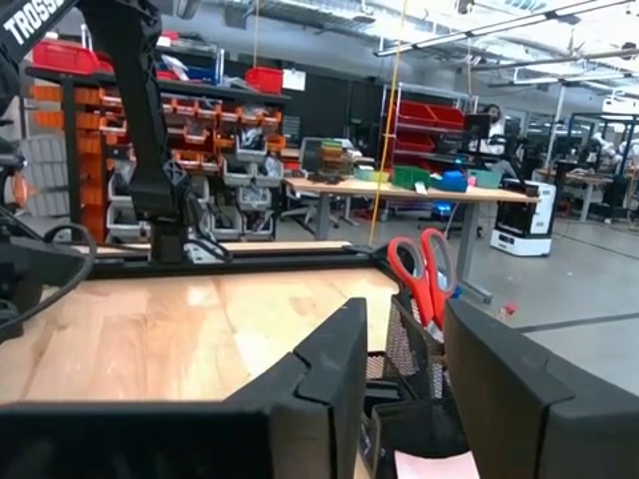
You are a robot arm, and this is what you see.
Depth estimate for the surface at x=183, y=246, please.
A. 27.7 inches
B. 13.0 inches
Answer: A. 27.7 inches
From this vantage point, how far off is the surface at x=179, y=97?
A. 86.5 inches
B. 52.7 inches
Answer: A. 86.5 inches
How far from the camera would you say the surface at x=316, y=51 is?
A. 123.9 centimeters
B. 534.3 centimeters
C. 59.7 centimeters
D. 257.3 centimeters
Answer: B. 534.3 centimeters
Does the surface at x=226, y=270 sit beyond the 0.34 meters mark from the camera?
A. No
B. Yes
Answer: B. Yes
